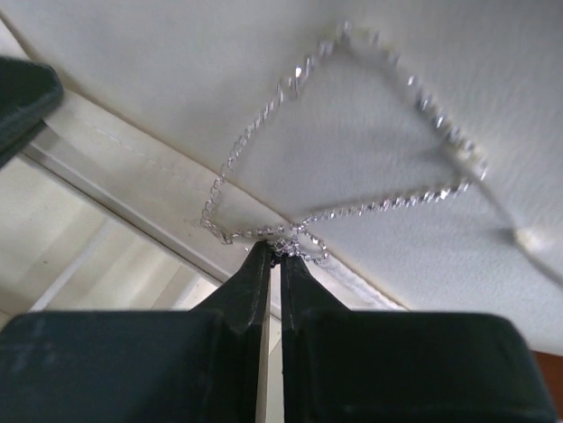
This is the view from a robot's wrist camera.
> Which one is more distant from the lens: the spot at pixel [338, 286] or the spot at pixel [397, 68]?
spot at pixel [338, 286]
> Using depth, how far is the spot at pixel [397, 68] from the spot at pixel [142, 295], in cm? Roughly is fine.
19
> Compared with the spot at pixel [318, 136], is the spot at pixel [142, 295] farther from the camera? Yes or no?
yes
